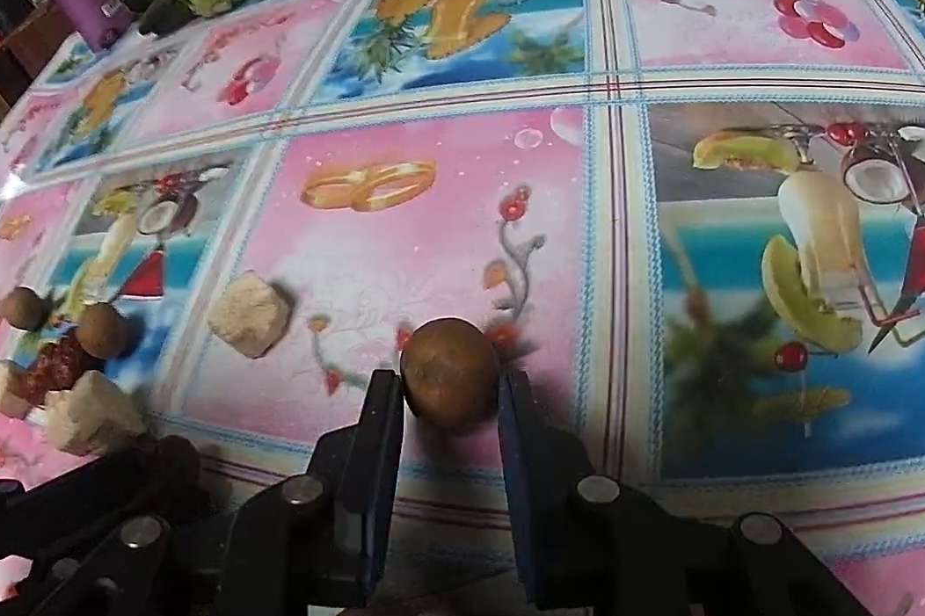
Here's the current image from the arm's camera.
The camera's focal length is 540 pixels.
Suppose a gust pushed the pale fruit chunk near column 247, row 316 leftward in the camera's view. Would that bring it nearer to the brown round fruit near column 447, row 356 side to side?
no
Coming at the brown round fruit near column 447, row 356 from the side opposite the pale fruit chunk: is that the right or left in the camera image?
right
